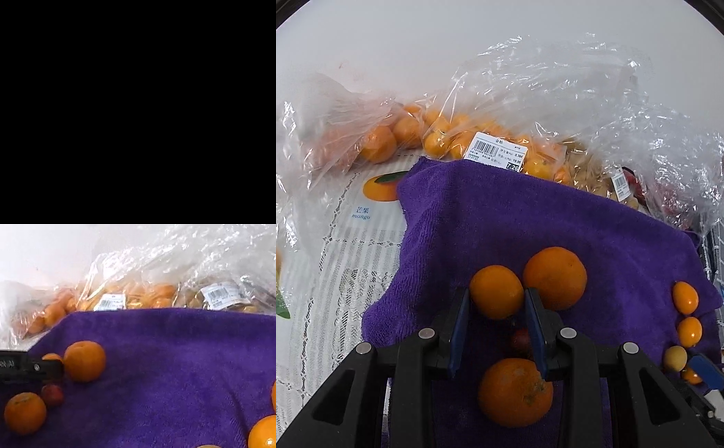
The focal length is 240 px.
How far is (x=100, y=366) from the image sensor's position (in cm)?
23.1

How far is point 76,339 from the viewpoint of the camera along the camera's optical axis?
12.06 inches

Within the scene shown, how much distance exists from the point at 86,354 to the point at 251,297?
18.7 cm

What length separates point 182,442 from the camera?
5.93 inches

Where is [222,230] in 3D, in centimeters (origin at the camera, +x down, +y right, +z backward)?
(-15.6, 10.8, -30.5)

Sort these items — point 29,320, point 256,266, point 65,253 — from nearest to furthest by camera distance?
point 256,266 < point 29,320 < point 65,253

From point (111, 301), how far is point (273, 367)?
245 mm

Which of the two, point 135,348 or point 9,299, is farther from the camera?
point 9,299

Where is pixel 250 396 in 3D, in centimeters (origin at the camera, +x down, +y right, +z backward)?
(4.5, 8.7, -16.9)

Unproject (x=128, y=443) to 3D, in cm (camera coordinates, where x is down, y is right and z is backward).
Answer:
(7.6, -0.8, -16.2)

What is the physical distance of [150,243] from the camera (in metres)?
0.362

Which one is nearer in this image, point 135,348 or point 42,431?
point 42,431

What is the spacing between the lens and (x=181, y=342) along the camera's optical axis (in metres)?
0.255

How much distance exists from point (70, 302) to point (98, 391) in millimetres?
254

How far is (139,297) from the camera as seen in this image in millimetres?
329

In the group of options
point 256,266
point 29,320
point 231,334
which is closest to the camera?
point 231,334

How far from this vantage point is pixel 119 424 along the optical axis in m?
0.180

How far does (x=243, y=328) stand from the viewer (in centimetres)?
22.2

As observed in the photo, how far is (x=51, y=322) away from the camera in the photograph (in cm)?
41.1

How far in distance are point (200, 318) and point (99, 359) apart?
0.109 metres

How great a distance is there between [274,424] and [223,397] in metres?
0.061

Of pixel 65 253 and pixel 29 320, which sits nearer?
pixel 29 320

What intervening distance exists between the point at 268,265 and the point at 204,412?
209mm
